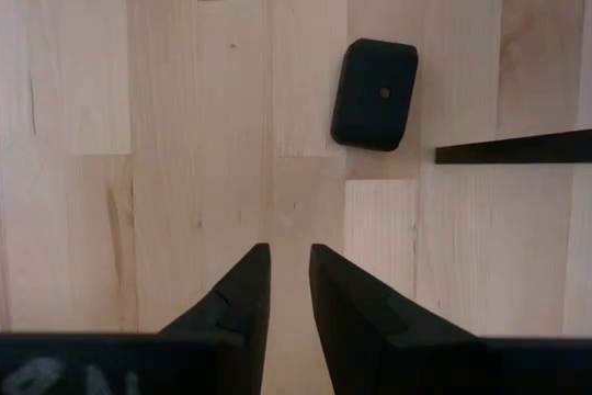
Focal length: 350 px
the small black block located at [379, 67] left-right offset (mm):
right: 60
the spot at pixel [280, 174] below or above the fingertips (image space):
above
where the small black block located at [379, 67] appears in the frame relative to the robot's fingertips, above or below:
above
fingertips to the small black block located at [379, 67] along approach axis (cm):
12.1
